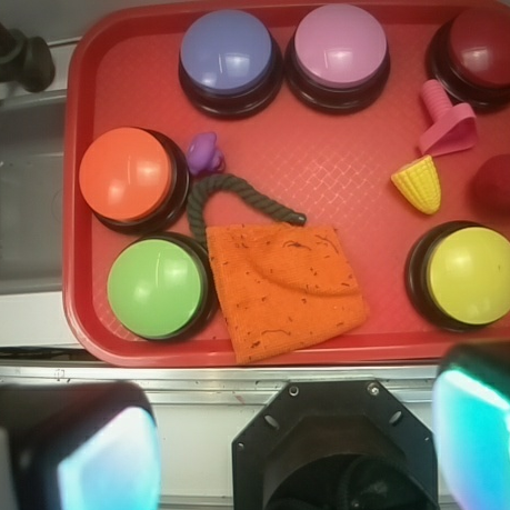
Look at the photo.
Query: In which direction, left or right, would the small yellow ridged cone-shaped toy at (x=419, y=183) travel across the frame if it were taken away from the middle?
Result: Right.
Query: After applying np.flipud to the image, which would appear higher, the pink toy at (x=449, y=121) or the pale yellow dome button at (x=475, y=275)?
Result: The pale yellow dome button.
Query: Which edge of the photo, right or left, is the pale yellow dome button at (x=475, y=275) farther from?
Result: Left.
